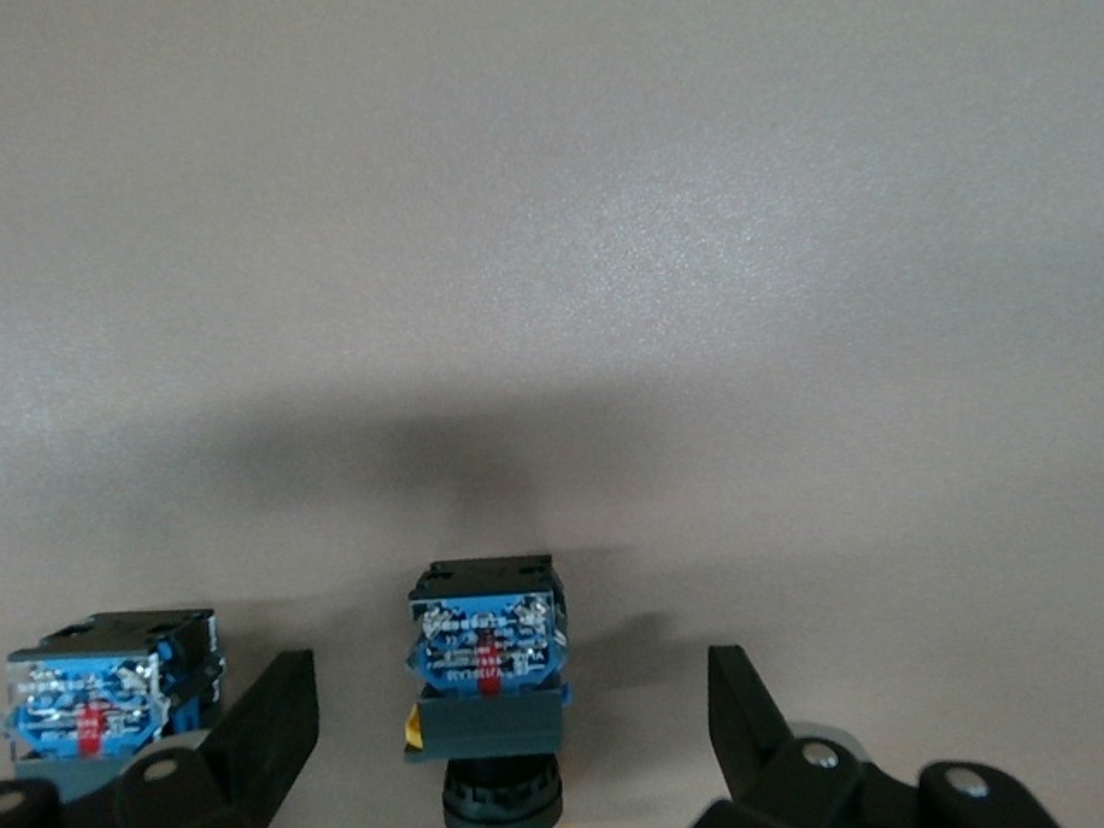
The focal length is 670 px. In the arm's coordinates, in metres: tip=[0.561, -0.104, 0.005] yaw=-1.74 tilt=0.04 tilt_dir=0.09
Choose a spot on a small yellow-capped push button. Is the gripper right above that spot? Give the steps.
Small yellow-capped push button: pixel (489, 664)
Spot straight below the gripper: (511, 659)
Offset right in the picture ≈ -0.004 m
Offset up in the picture ≈ 0.002 m
Picture right, in the arm's axes = (cos(yaw), sin(yaw)) = (cos(-1.74), sin(-1.74)) = (-0.168, -0.986)
Picture up, in the arm's axes = (-sin(yaw), cos(yaw)) = (0.986, -0.168)
Move = offset right × picture right + offset up × picture up = -0.004 × (-0.168, -0.986) + 0.002 × (0.986, -0.168) = (0.003, 0.004) m
New position = tip + move = (0.561, -0.104) + (0.003, 0.004) = (0.564, -0.100) m
Length of the move = √(0.003² + 0.004²) = 0.005 m
Lined up (within 0.02 m)? 0.005 < 0.02, so yes
